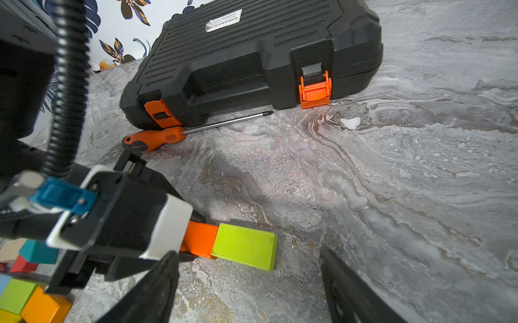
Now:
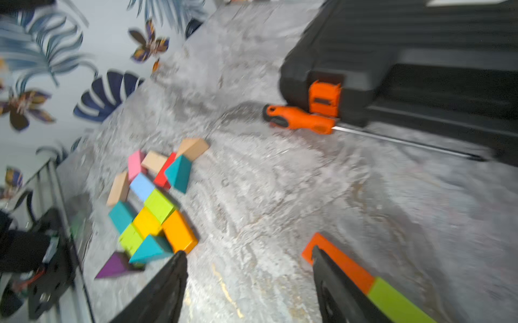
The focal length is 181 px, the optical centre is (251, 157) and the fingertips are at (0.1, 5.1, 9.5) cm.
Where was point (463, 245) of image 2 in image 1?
[271, 170]
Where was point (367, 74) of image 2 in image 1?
[172, 84]
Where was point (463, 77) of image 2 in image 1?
[229, 67]
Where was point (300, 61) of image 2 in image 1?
[130, 92]
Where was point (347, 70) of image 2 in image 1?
[159, 86]
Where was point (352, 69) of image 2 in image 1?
[162, 84]
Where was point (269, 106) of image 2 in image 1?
[125, 138]
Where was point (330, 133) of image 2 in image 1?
[183, 138]
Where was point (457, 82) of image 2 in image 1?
[230, 71]
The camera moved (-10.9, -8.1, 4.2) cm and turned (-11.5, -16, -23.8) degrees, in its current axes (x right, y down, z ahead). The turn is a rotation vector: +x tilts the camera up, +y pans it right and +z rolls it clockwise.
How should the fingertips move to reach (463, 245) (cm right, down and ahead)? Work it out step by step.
Same point in image 1: (271, 170)
Lens distortion: small
With the camera's turn undone = (271, 170) rotated by (11.5, 16, 23.8) degrees = (324, 152)
Disparity in x = 324 - 463 = -139 px
Pixels from centre = 324 - 251 = 73 px
Depth = (focal length * move right - pixels from centre * move ahead) / disparity = (181 * (-10.9) - 73 * 4.2) / (-139) = (-1972.9 - 306.6) / (-139) = -2279.5 / (-139) = 16.4 cm
Right of the camera: about 19.2 cm
Down from the camera: about 7.4 cm
From the fingertips = (right, down, depth) - fingertips = (19.2, 7.4, 16.4) - (0.1, 5.1, 9.5) = (19.1, 2.3, 6.9) cm
Between the fingers? no
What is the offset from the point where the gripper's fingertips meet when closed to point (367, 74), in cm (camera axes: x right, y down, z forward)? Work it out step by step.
Same point in image 1: (172, 84)
Lens distortion: small
With the camera's turn undone = (172, 84) rotated by (11.5, 16, 23.8) degrees = (265, 26)
Disparity in x = 265 - 367 = -102 px
Pixels from centre = 265 - 251 = 14 px
Depth = (focal length * move right - pixels from centre * move ahead) / disparity = (181 * (-10.9) - 14 * 4.2) / (-102) = (-1972.9 - 58.8) / (-102) = -2031.7 / (-102) = 19.9 cm
Right of the camera: about 12.8 cm
Down from the camera: about -8.5 cm
From the fingertips = (right, down, depth) - fingertips = (12.8, -8.5, 19.9) - (0.1, 5.1, 9.5) = (12.7, -13.6, 10.4) cm
Between the fingers? no
